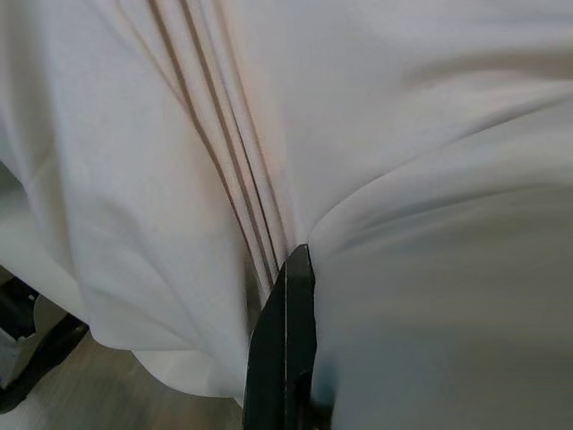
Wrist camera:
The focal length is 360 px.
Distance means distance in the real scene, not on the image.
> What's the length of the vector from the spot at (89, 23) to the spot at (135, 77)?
1.5 cm
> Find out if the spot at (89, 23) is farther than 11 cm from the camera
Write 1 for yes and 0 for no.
0
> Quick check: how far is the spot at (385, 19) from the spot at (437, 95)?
2.0 cm
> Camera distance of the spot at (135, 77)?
8.9 cm
